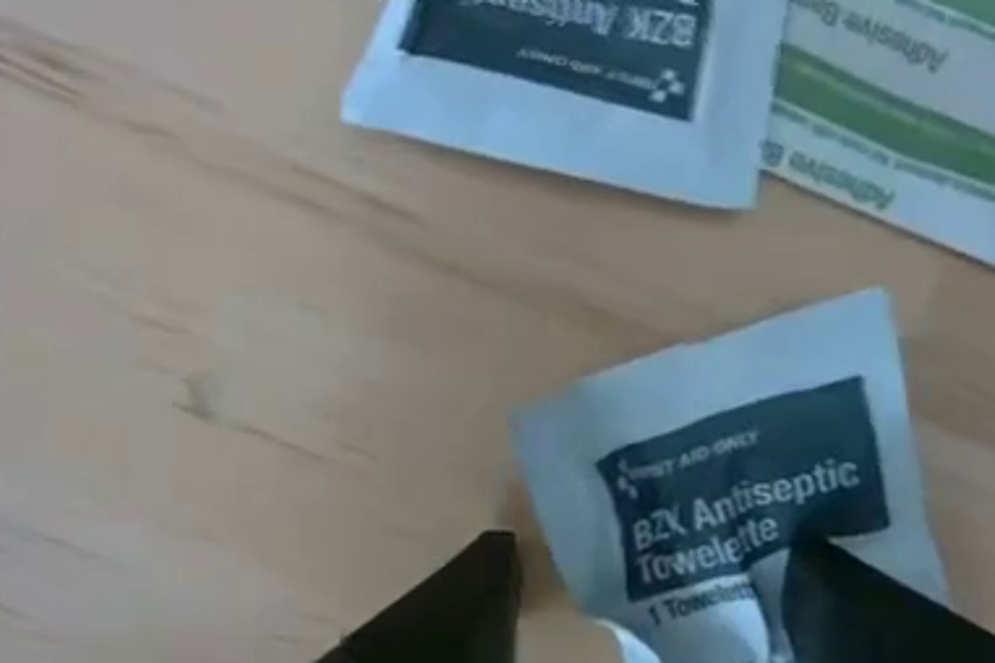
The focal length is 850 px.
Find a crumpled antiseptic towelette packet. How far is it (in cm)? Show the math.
Position in the image: (742, 525)
Opposite edges: (593, 617), (923, 488)
Size in the image = √((923 − 593)² + (617 − 488)²) = 354 px
True size ≈ 4.7 cm
Depth = focal length × true size / size in the image = 850 × 4.7 / 354 = 11.3 cm
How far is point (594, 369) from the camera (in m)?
0.111
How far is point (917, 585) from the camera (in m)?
0.112
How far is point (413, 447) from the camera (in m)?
0.111
